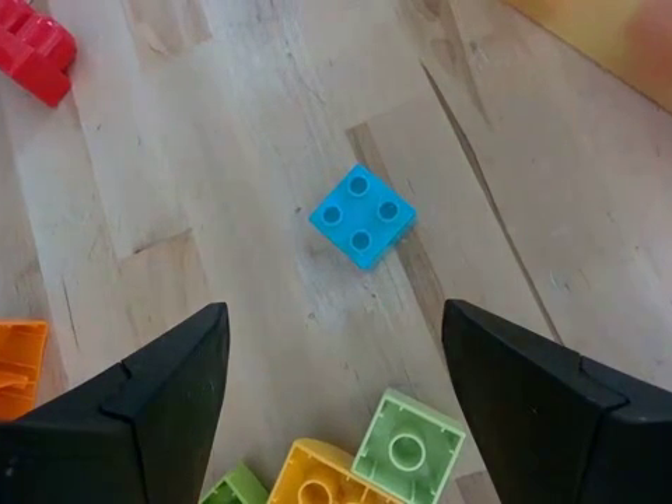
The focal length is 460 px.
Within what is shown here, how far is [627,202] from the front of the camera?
18.8 cm

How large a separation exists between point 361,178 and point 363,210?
1.3 cm

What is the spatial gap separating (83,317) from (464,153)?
7.99 inches

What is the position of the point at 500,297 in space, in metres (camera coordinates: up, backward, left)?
(-0.019, -0.192, -0.067)

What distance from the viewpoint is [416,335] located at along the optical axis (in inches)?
7.72

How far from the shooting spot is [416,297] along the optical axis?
0.198 m

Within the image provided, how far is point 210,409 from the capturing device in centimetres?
8.8

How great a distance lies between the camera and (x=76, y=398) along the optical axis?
0.199 ft

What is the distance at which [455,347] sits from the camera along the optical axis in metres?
0.101

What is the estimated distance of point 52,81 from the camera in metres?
0.238

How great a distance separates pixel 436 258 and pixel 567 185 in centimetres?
6.0

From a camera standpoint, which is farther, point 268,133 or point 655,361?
point 268,133

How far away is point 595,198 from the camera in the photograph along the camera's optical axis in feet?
0.626

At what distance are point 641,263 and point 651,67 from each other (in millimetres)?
80

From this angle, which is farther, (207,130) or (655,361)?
(207,130)

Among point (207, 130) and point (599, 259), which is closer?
point (599, 259)

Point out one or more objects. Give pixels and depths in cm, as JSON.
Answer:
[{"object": "wooden tabletop", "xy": [206, 182], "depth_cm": 22.4}]

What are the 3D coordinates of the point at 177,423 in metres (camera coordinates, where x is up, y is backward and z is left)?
(-0.027, -0.071, 0.025)
